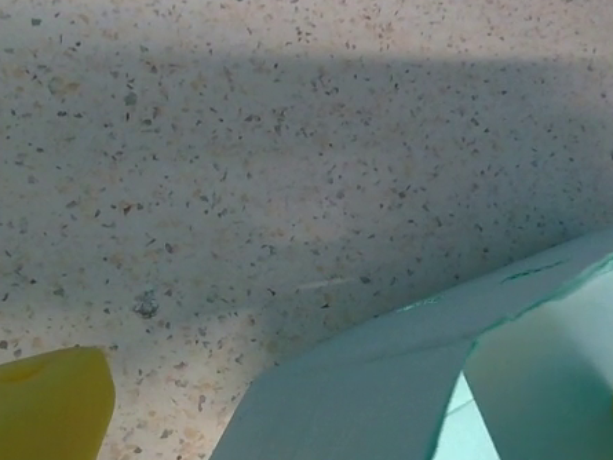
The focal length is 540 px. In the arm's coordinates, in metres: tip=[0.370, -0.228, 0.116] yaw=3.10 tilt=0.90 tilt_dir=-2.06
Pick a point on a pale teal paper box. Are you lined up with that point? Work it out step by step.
Pale teal paper box: pixel (325, 444)
Where the gripper would land if lowered vertically: (362, 379)
Gap right in the picture ≈ -0.002 m
Gap up in the picture ≈ -0.012 m
Picture right, in the arm's axes = (cos(yaw), sin(yaw)) = (cos(3.10), sin(3.10)) = (-0.999, 0.042)
Picture up, in the arm's axes = (-sin(yaw), cos(yaw)) = (-0.042, -0.999)
Move = gap right × picture right + gap up × picture up = -0.002 × (-0.999, 0.042) + (-0.012) × (-0.042, -0.999) = (0.003, 0.012) m
Goal = tip + move = (0.370, -0.228) + (0.003, 0.012) = (0.373, -0.216) m
Length of the move = √(0.003² + 0.012²) = 0.012 m
Lined up (within 0.02 m)? 0.012 < 0.02, so yes
